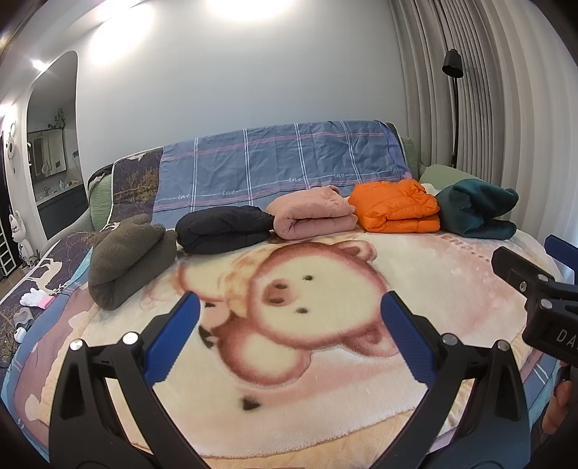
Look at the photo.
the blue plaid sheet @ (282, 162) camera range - 121.5 centimeters
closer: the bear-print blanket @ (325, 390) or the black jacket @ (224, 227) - the bear-print blanket
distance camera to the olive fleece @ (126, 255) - 39.6 centimeters
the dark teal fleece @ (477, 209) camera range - 41.6 centimeters
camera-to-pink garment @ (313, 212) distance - 57.1 centimeters
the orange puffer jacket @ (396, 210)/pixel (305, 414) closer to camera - pixel (305, 414)
